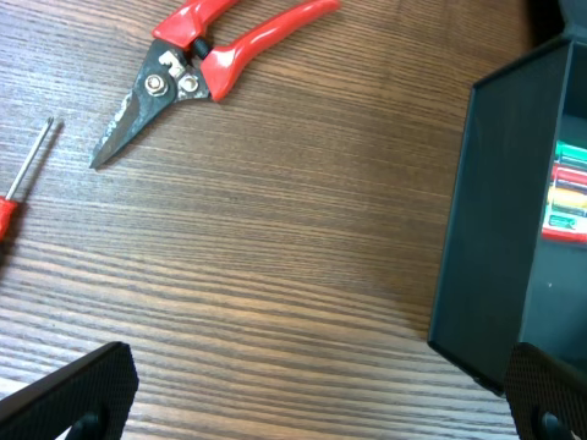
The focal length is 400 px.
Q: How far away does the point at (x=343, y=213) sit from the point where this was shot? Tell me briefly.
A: I'd say 253 mm.
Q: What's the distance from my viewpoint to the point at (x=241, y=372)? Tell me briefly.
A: It's 248 mm away.
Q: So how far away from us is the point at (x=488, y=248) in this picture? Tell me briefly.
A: Around 218 mm.
